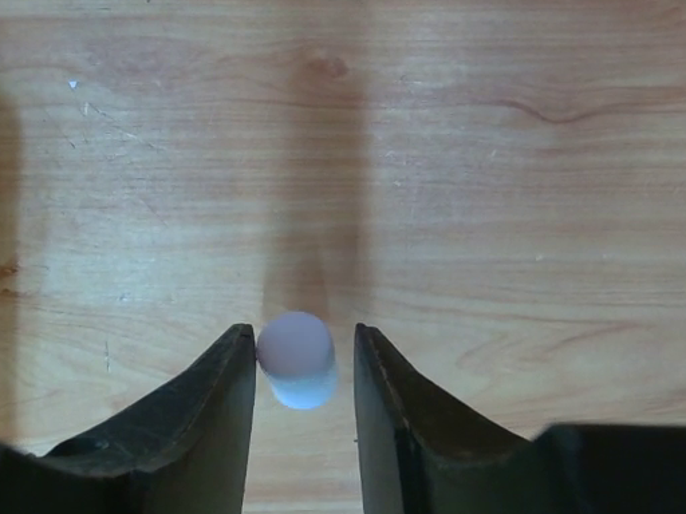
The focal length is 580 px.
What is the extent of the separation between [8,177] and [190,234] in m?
0.050

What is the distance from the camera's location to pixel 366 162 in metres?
0.154

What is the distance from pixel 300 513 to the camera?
0.197 meters

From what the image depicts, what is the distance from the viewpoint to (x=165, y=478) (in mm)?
65

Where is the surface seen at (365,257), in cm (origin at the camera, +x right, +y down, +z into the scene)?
(0.6, 0.0, 16.4)

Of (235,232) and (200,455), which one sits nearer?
(200,455)

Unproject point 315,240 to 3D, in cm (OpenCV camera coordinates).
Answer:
(-0.8, -0.5, 16.1)

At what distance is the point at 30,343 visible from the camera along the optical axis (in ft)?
0.545

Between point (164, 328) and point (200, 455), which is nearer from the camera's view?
point (200, 455)

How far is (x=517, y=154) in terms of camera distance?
0.156 meters

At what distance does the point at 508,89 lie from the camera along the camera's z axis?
150 mm

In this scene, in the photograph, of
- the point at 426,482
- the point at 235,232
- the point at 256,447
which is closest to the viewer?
the point at 426,482

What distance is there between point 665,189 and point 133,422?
0.149 m

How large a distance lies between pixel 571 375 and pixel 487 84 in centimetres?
9.4

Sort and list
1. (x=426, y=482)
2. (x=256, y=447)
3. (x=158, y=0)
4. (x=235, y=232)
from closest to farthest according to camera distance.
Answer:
(x=426, y=482), (x=158, y=0), (x=235, y=232), (x=256, y=447)

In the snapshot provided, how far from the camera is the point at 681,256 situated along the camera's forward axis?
0.170 meters

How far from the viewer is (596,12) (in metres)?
0.144

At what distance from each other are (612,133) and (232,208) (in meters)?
0.102

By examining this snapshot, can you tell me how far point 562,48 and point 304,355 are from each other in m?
0.101

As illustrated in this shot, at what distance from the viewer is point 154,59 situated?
14.0cm

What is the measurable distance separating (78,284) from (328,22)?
99 millimetres

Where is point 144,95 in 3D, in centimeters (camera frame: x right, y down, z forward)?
(-5.1, -4.1, 14.3)

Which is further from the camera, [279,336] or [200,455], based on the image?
[279,336]
